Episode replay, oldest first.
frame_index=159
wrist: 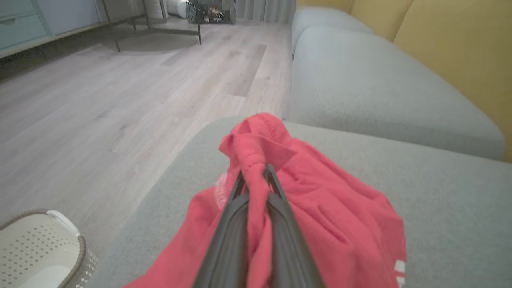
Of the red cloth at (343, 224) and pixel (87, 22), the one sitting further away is pixel (87, 22).
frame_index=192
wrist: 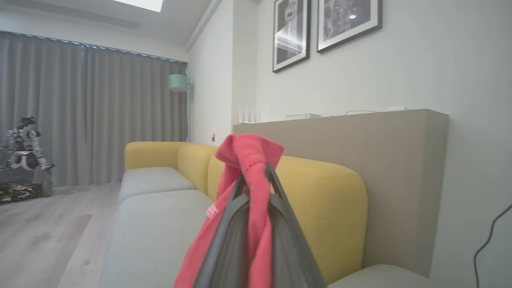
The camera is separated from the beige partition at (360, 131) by 83 centimetres.
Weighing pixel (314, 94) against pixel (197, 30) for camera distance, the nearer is pixel (314, 94).
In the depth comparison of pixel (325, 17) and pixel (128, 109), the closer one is pixel (325, 17).
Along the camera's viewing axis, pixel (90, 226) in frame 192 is 155 centimetres out.
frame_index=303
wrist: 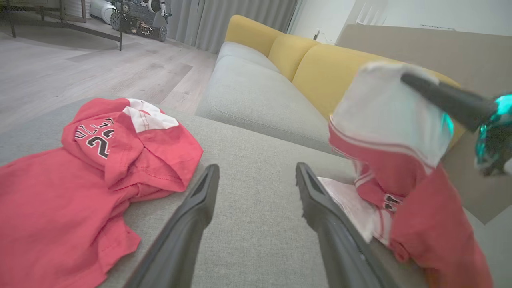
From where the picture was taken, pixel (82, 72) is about 118 centimetres away.
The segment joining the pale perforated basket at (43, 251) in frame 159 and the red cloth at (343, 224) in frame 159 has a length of 76 centimetres.
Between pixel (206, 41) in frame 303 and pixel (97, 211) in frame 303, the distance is 373 centimetres.
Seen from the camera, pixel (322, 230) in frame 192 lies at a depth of 64 centimetres.
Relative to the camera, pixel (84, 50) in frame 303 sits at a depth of 149 centimetres.
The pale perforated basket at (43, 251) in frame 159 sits 49 centimetres from the camera.
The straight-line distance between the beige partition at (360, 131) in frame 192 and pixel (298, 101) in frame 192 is 77 centimetres.
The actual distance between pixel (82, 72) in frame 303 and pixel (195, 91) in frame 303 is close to 72 centimetres.
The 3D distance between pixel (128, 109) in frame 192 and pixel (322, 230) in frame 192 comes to 348 centimetres.
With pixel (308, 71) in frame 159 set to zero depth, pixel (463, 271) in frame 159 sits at -53 centimetres.
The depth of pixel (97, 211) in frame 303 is 16 centimetres.
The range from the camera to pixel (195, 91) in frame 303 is 157 centimetres.
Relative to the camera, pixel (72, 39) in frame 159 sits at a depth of 176 centimetres.
